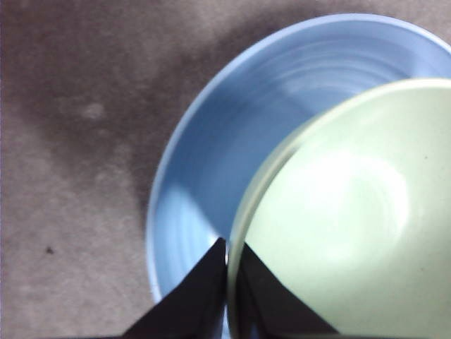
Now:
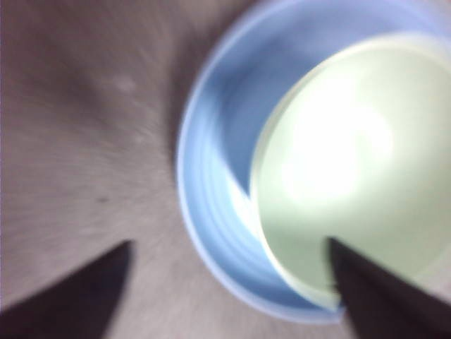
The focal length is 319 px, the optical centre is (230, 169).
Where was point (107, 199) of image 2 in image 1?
[55, 250]
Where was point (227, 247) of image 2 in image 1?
hidden
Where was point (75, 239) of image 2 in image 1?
[9, 298]
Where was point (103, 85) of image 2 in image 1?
[61, 107]
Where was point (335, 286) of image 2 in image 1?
on the gripper
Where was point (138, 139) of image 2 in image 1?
[102, 177]
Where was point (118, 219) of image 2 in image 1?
[67, 276]
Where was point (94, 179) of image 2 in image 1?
[39, 223]
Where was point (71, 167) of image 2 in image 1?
[11, 207]
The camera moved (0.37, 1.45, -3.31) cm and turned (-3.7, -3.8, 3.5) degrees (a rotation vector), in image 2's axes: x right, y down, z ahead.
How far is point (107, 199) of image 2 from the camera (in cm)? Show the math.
Same point in image 1: (55, 250)
Lens distortion: small
With the camera's turn undone = (55, 250) rotated by (3.7, 3.8, -3.5) degrees = (88, 236)
Disparity in y = 236 - 199 = 37 px
Pixels from centre = 236 - 169 = 67 px
Depth = (focal length * move down - pixels from centre * move ahead) / disparity = (319 * 1.45 - 67 * (-3.31)) / 37 = (462.55 - (-221.77)) / 37 = 684.32 / 37 = 18.5 cm
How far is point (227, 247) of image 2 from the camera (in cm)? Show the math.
Same point in image 1: hidden, so can't triangulate
Estimated depth ~ 19.6 cm
